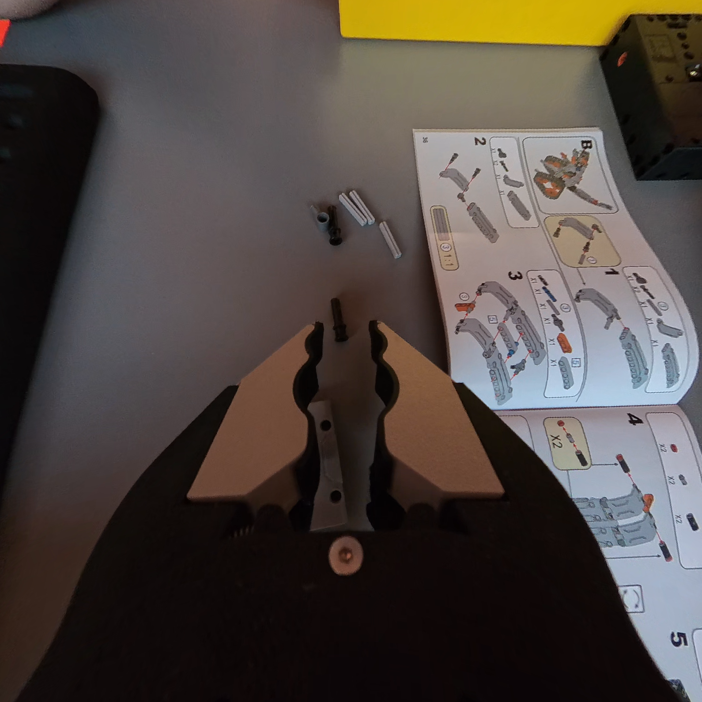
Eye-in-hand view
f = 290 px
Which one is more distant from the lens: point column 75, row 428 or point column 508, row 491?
point column 75, row 428
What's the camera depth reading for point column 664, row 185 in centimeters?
18.8
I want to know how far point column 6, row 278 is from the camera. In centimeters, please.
14.3
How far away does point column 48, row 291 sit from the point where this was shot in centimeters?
15.6
